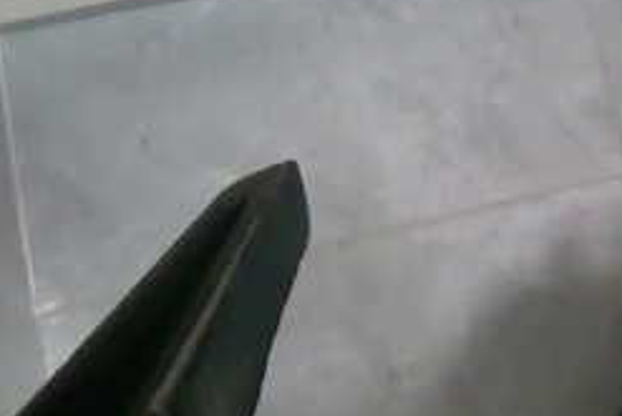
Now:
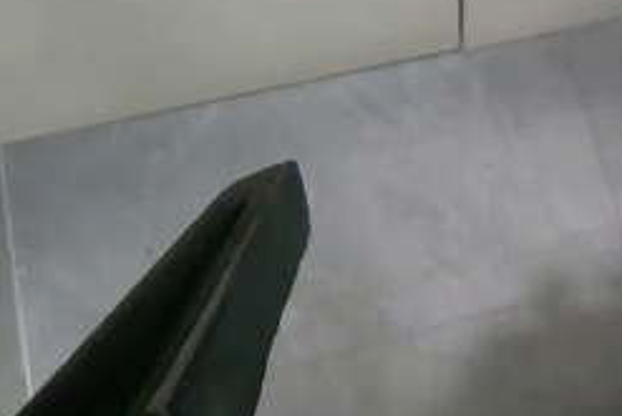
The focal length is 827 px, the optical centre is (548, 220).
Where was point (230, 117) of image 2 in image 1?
[227, 10]
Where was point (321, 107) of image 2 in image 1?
[317, 1]
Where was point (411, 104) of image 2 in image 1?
out of view
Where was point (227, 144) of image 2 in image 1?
[224, 37]
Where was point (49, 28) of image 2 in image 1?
out of view
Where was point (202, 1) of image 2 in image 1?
out of view
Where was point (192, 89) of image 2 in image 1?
out of view
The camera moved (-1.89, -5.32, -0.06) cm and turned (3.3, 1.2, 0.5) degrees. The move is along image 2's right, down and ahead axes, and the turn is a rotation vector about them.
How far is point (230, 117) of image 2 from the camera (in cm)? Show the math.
Match in image 1: (227, 10)
Lens distortion: small
Corrected for the turn = (227, 10) rotated by (-3.3, -1.2, -0.5) degrees = (210, 61)
Disparity in y = 61 − 117 = -56 px
Pixels from centre = 61 − 220 = -159 px
Depth = (focal length × move down − pixels from centre × move ahead) / disparity = (827 × (-5.32) − (-159) × (-0.06)) / (-56) = (-4399.64 − 9.54) / (-56) = -4409.18 / (-56) = 78.7 cm
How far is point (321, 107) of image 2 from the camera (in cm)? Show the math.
Match in image 1: (317, 1)
Lens distortion: small
Corrected for the turn = (317, 1) rotated by (-3.3, -1.2, -0.5) degrees = (300, 52)
Disparity in y = 52 − 107 = -55 px
Pixels from centre = 52 − 220 = -168 px
Depth = (focal length × move down − pixels from centre × move ahead) / disparity = (827 × (-5.32) − (-168) × (-0.06)) / (-55) = (-4399.64 − 10.08) / (-55) = -4409.72 / (-55) = 80.2 cm
